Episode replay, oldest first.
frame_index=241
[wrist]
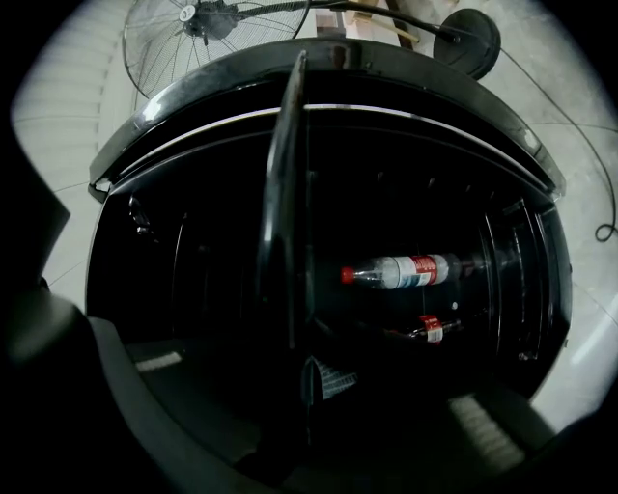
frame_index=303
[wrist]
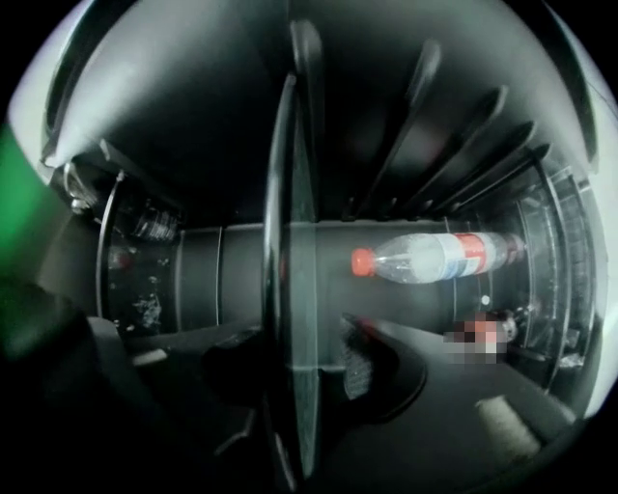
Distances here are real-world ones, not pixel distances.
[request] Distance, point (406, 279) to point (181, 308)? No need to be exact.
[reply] About 42 centimetres.
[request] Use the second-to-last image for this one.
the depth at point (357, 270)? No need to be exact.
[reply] Maybe 27 centimetres.
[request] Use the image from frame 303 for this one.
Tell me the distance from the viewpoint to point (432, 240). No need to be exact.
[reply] Depth: 16 centimetres.
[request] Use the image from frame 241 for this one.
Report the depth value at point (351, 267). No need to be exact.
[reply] Somewhere near 27 centimetres.
